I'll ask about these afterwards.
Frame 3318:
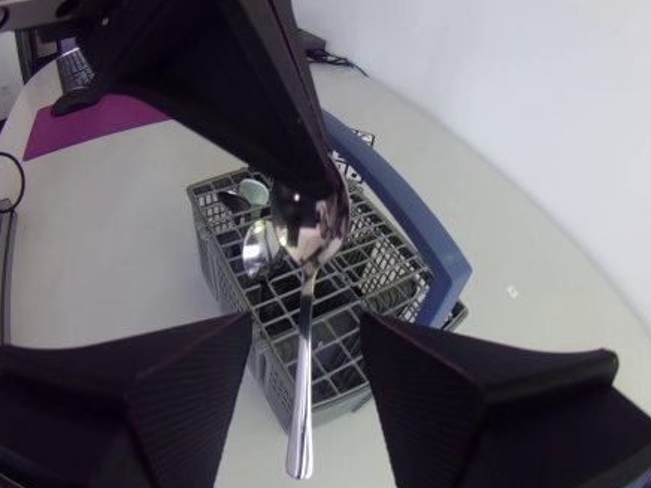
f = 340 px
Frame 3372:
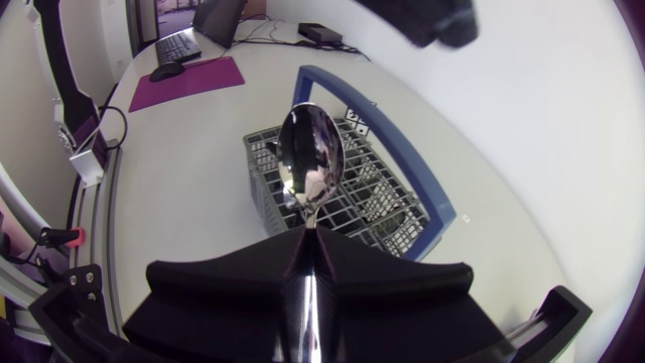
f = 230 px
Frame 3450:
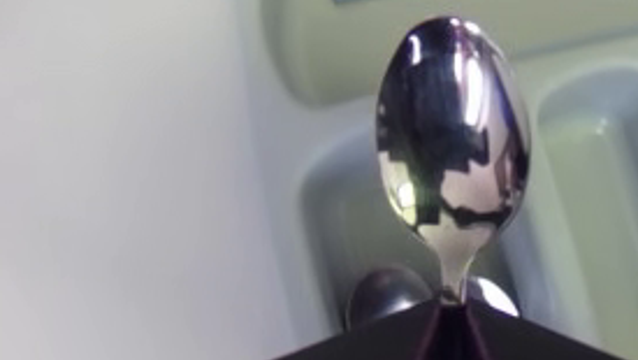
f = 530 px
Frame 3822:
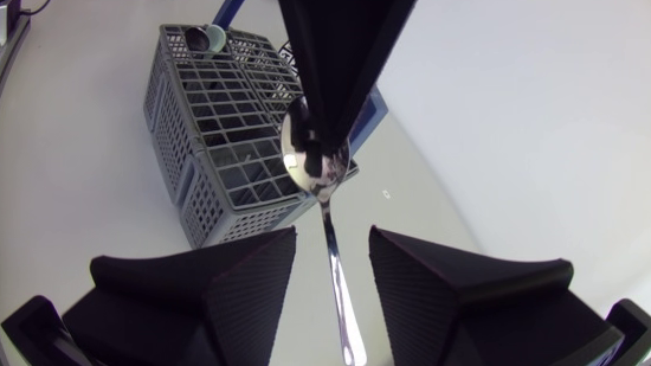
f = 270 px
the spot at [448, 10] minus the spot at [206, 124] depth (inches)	15.5
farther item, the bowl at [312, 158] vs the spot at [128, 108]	spot at [128, 108]
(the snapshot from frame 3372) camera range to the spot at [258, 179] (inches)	9.3
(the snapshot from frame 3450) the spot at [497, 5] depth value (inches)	7.2
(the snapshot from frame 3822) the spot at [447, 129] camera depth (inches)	26.2
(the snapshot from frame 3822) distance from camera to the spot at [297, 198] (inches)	7.8
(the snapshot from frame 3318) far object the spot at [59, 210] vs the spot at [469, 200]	spot at [469, 200]
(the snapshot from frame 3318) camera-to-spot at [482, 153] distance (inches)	27.5
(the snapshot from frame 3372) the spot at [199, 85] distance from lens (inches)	22.3
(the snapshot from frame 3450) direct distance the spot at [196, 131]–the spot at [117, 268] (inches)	2.2
